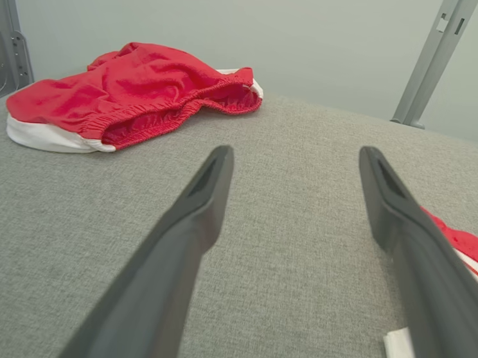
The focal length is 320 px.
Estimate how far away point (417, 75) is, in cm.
66.3
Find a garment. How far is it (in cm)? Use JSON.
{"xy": [110, 106], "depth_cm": 28.7}
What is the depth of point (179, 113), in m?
0.328
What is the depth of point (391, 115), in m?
0.715
